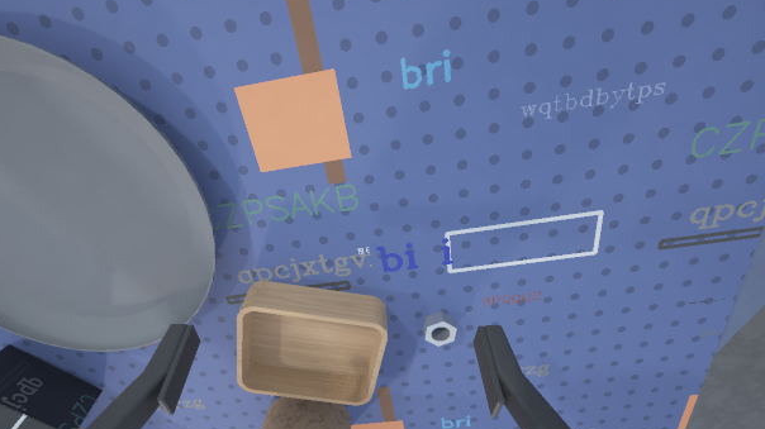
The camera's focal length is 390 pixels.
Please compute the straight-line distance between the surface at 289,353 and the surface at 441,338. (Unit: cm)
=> 8.9
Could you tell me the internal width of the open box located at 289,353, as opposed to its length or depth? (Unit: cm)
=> 5.8
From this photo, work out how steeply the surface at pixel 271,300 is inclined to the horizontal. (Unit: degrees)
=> 90
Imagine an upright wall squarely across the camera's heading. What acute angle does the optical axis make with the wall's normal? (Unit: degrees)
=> 64
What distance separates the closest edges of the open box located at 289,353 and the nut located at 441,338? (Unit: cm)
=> 2.2
